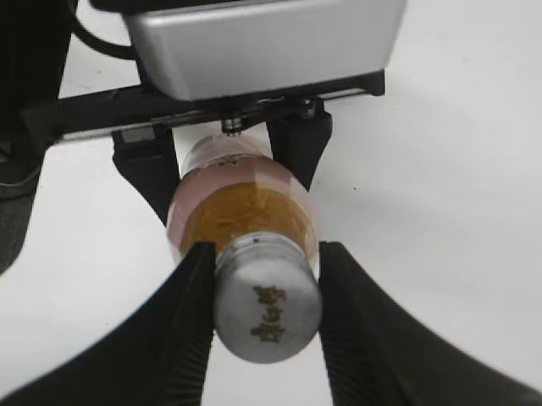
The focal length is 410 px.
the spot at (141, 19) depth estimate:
9 centimeters
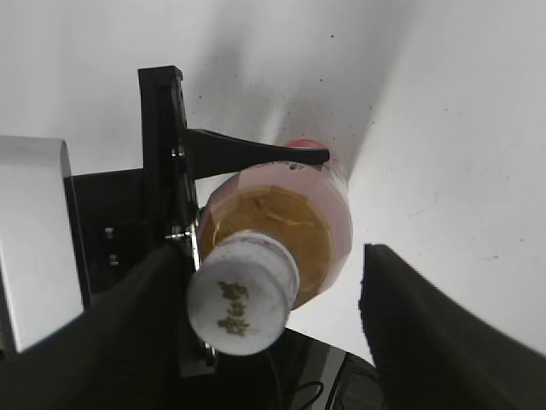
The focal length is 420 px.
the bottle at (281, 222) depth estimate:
14 centimeters
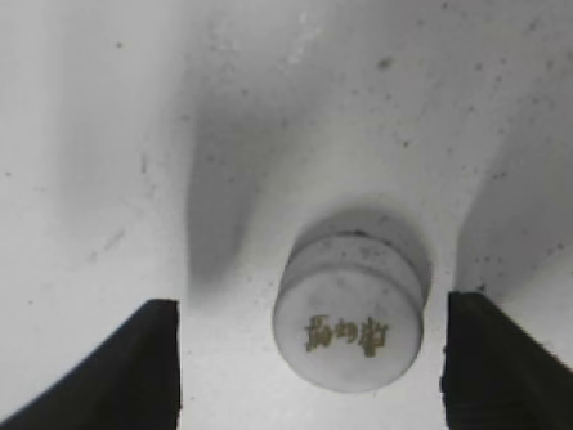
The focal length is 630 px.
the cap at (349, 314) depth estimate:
11 centimeters
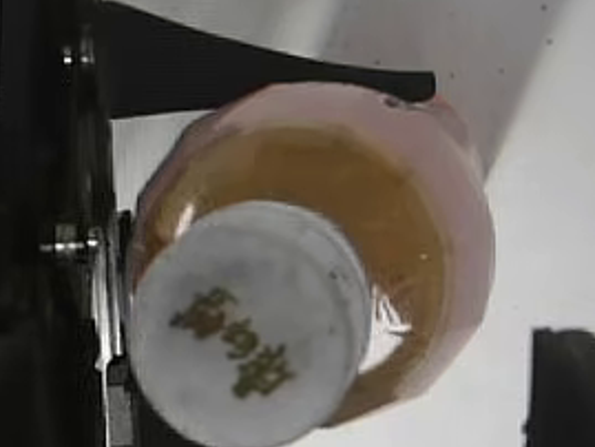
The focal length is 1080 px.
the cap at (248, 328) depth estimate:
12 centimeters
